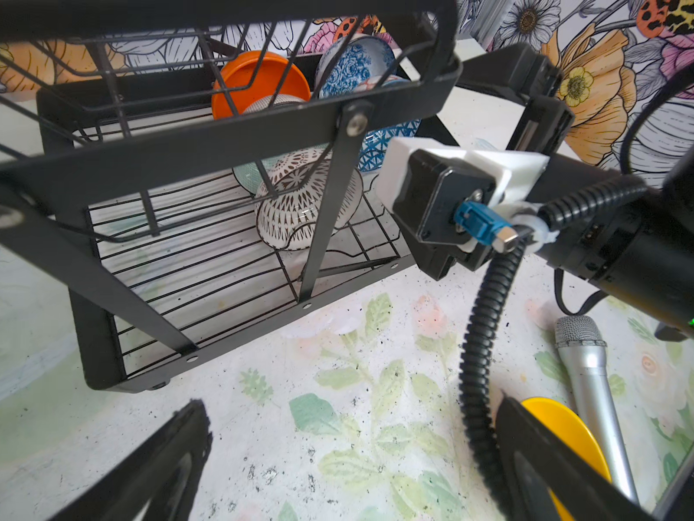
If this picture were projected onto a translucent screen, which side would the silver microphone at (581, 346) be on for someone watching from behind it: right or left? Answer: left
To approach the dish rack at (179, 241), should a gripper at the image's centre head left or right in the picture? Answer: left
